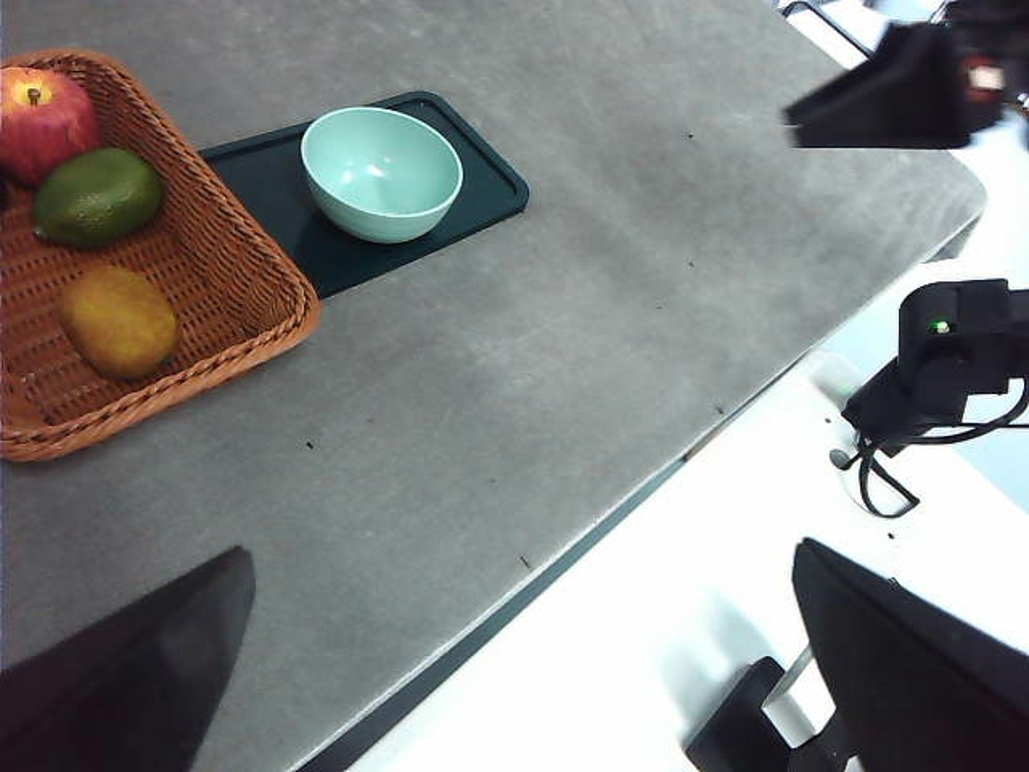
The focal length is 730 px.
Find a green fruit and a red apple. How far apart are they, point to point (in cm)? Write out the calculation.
Green fruit: at (97, 193), depth ≈ 45.9 cm
Red apple: at (44, 123), depth ≈ 45.8 cm
Difference across the image ≈ 5.6 cm
Depth difference = 45.9 − 45.8 = 0.1 cm
Distance = √(difference across the image² + depth difference²) = √(5.6² + 0.1²) = 5.6 cm
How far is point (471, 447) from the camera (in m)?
0.503
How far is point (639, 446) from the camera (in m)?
0.546
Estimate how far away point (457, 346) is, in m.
0.548
